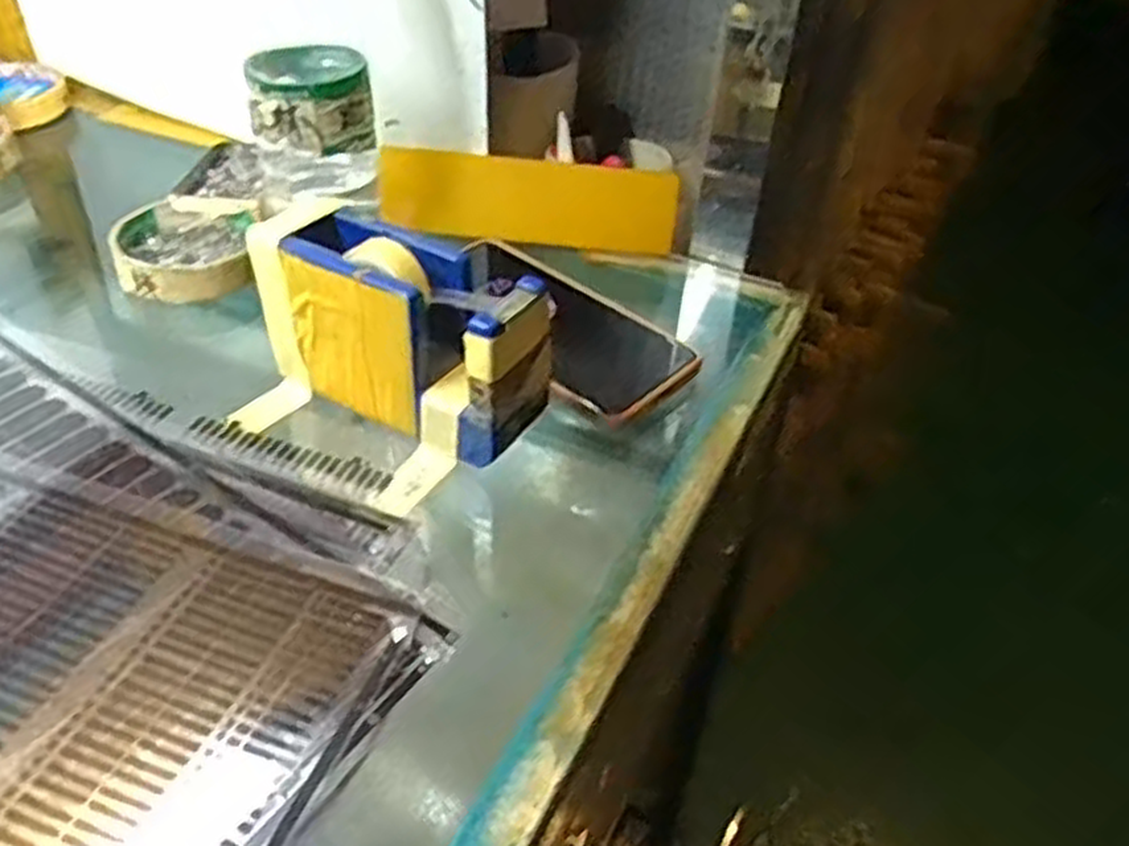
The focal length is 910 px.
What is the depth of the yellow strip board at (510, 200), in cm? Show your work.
Edges: (378, 189), (676, 215)
True size ≈ 18.3 cm
Size in pixels = sqrt((676 - 378)^2 + (215 - 189)^2) = 299 px
Depth = focal length * true size / size in pixels = 910 * 18.3 / 299 = 55.7 cm
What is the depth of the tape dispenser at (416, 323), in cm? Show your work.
Edges: (278, 255), (551, 369)
True size ≈ 13.4 cm
Size in pixels = sqrt((551 - 278)^2 + (369 - 255)^2) = 296 px
Depth = focal length * true size / size in pixels = 910 * 13.4 / 296 = 41.2 cm
